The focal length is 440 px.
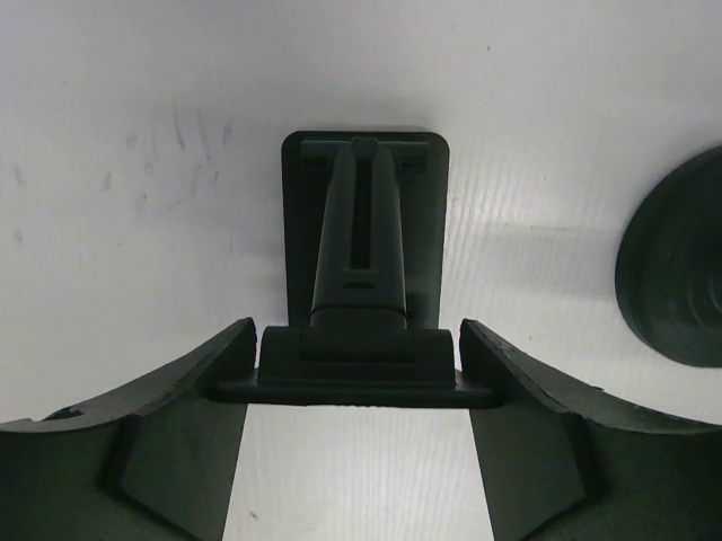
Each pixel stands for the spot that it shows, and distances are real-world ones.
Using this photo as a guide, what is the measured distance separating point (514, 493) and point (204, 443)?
7.0cm

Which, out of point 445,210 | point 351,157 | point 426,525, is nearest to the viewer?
point 351,157

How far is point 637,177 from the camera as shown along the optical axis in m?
0.202

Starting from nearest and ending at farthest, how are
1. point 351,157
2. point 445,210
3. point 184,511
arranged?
point 184,511 → point 351,157 → point 445,210

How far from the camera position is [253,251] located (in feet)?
0.669

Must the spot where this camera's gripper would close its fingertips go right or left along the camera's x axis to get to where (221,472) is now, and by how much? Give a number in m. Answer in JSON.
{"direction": "left", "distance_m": 0.034}

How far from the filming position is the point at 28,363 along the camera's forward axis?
0.216 meters

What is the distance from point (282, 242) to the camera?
203 millimetres

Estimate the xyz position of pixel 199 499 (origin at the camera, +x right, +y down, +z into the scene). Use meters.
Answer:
(-0.036, 0.049, 0.096)

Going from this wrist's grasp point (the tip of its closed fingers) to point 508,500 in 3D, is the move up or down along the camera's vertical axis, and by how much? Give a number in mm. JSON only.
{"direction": "down", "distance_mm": 34}

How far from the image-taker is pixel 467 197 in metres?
0.201

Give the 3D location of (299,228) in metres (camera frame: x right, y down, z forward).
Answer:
(-0.028, -0.022, 0.193)

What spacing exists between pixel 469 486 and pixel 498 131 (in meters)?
0.193

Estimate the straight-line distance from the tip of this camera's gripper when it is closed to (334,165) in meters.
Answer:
0.061

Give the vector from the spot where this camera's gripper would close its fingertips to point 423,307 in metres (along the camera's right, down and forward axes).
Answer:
(0.030, -0.003, 0.058)

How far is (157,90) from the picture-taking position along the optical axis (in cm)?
18.1

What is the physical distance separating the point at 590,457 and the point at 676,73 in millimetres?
197

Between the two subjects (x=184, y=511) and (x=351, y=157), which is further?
(x=351, y=157)

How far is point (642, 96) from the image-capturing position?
0.626 ft

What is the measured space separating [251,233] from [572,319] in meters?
0.163

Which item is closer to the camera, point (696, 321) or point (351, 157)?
point (351, 157)

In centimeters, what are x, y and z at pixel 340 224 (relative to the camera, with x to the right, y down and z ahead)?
(-0.7, -1.7, 13.9)

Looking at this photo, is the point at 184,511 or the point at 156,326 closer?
the point at 184,511

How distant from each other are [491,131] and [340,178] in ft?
0.260

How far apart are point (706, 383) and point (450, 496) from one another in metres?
0.154

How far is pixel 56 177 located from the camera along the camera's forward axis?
0.190 metres

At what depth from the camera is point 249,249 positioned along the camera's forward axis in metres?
0.203
